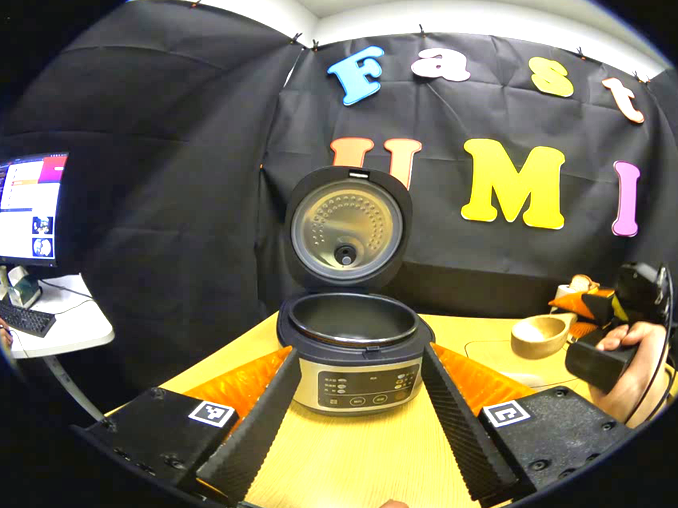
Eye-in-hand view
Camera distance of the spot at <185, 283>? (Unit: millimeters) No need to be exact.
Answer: 762 millimeters
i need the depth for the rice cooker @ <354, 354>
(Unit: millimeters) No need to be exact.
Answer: 261 millimeters
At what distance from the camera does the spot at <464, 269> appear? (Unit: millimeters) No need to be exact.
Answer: 682 millimeters
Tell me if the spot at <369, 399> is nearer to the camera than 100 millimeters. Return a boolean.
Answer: false
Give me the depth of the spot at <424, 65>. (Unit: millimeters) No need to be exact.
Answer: 651 millimeters
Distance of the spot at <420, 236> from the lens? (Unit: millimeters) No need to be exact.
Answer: 724 millimeters
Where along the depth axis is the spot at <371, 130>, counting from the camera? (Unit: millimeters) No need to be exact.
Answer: 774 millimeters
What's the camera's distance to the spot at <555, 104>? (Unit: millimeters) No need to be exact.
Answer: 456 millimeters
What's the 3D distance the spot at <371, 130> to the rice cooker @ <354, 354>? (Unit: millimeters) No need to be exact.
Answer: 801 millimeters
